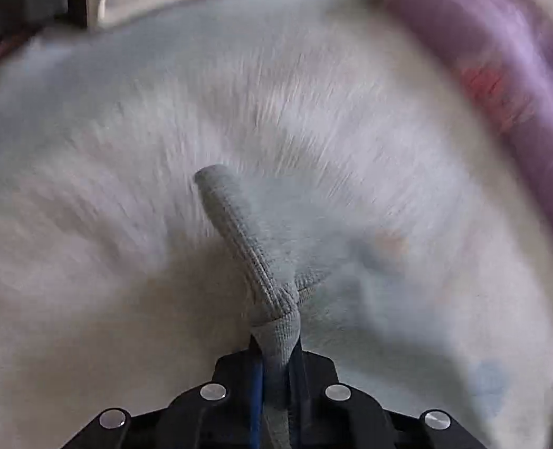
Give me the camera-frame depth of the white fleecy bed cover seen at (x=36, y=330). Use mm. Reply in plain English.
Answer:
Looks like 117 millimetres.
